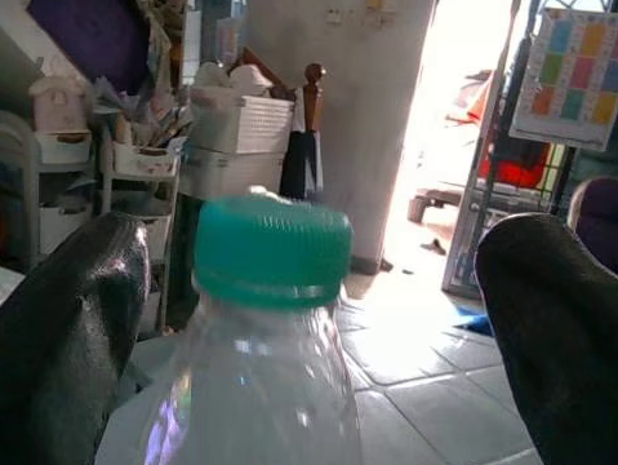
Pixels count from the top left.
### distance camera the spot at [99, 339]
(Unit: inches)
Approximately 3 in.

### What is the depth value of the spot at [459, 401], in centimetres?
It's roughly 47 cm from the lens.

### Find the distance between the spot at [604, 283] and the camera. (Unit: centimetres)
I'd say 8 cm.

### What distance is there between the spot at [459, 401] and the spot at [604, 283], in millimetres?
It's about 431 mm.

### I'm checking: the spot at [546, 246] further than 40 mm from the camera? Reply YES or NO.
YES

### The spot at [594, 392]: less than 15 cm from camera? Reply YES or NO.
YES

